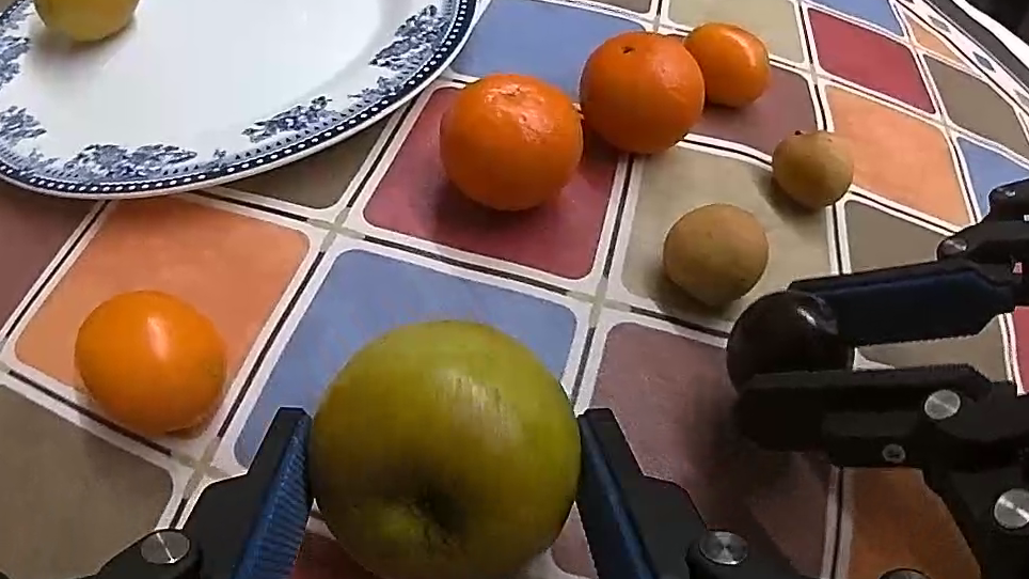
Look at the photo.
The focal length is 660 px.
- Which side of the frame should the arm head for if it wants to touch the small tan fruit at column 714, row 251: right or left?
- Right
- To switch this shot from landscape to portrait, suppose you rotate it a quarter turn to the right, clockwise. Would the small tan fruit at column 714, row 251 then sit above or below the small orange at column 506, row 130?
- Below
